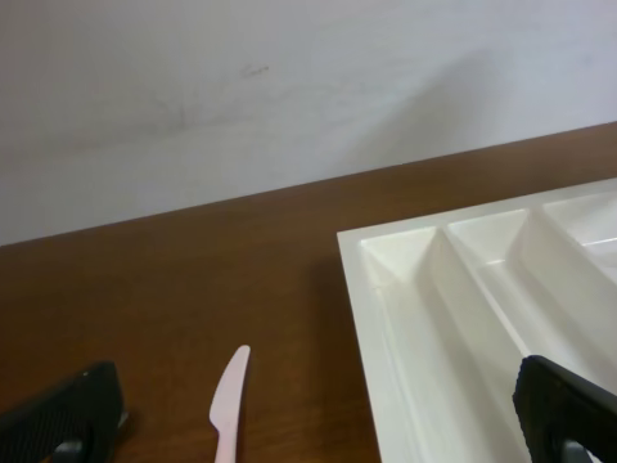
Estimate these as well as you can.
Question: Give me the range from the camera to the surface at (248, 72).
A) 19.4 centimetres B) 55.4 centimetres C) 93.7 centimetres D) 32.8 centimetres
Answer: B

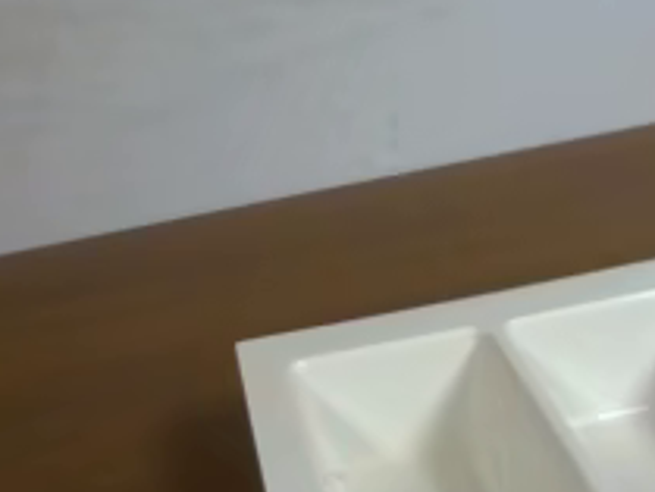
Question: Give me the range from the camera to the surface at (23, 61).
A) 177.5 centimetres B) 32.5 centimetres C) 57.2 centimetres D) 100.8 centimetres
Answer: C

